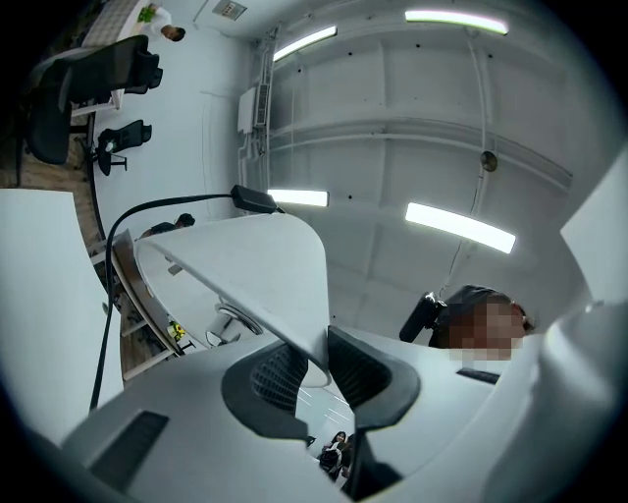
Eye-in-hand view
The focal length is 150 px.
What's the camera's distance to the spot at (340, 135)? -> 2.00 m
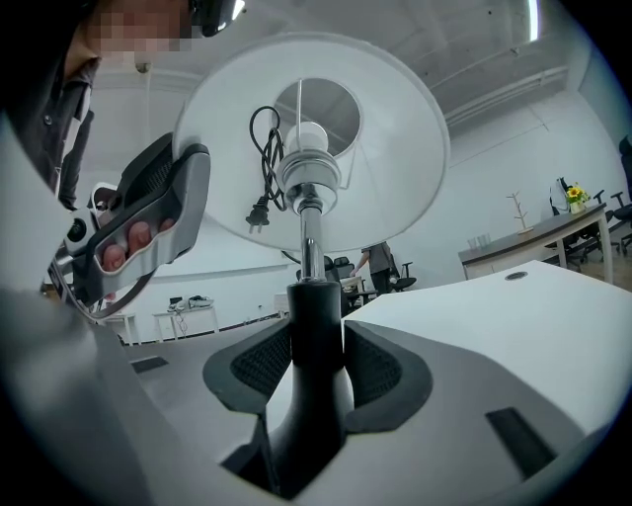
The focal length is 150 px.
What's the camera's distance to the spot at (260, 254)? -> 4.23 m
